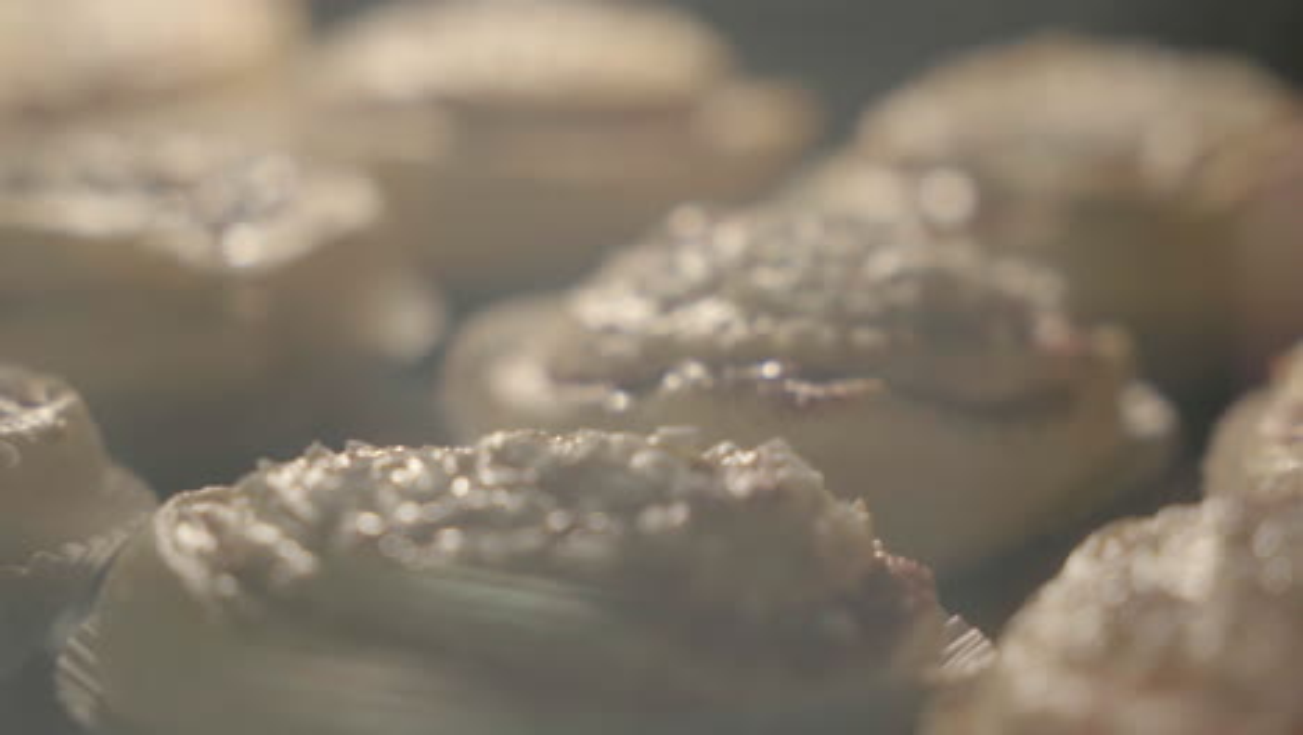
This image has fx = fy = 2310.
(1) Looking at this picture, how long is the baked pastry located at x=833, y=371?
Solution: Approximately 7.5 centimeters.
(2) For this image, determine the depth of the baked pastry located at x=833, y=371.
Solution: Approximately 23.9 centimeters.
